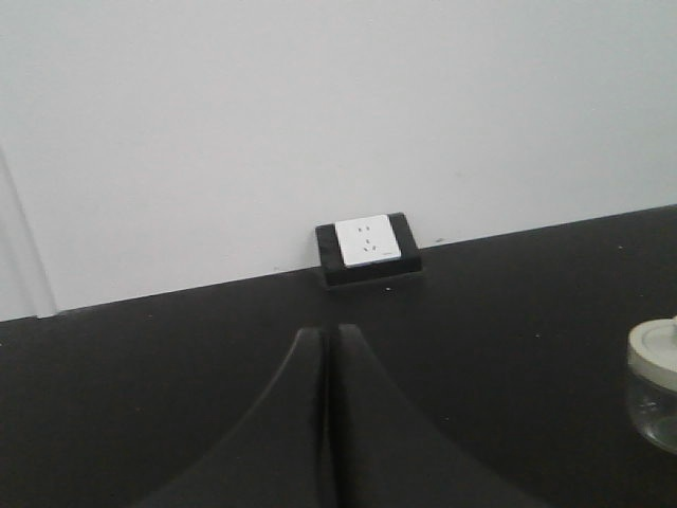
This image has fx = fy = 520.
[INFO] the jar left/right of gripper: Right.
[INFO] axial distance tip to the jar: 22.3 cm.
